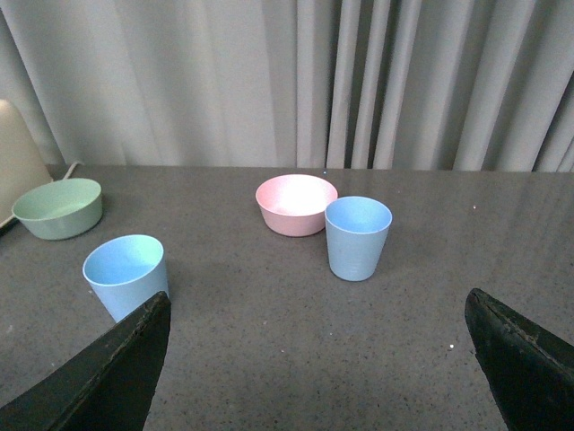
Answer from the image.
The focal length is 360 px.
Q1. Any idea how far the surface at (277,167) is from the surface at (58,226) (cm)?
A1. 38.3 centimetres

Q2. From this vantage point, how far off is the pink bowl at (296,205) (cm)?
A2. 57.1 centimetres

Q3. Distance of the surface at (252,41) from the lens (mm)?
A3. 572 millimetres

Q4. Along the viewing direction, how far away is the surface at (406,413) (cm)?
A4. 29.8 centimetres

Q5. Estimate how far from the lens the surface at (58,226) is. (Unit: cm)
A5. 49.3 centimetres

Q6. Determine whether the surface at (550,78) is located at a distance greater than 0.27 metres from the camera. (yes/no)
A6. yes

